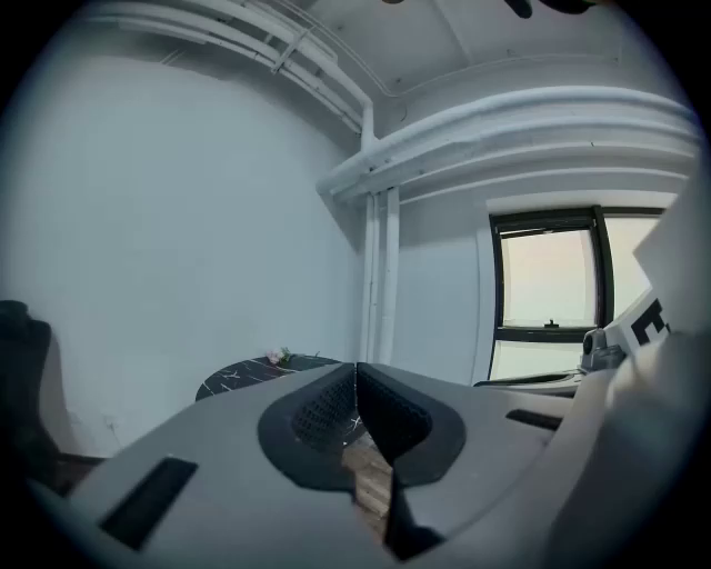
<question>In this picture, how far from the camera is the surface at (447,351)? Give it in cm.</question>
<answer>110.5 centimeters</answer>
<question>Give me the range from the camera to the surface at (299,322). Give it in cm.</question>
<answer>122.6 centimeters</answer>
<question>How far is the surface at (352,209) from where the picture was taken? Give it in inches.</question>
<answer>66.7 inches</answer>
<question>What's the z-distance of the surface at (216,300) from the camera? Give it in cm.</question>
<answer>80.0 centimeters</answer>
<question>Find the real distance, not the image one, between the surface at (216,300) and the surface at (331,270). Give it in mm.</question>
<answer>921 millimeters</answer>
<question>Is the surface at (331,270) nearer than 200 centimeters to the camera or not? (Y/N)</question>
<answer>Y</answer>
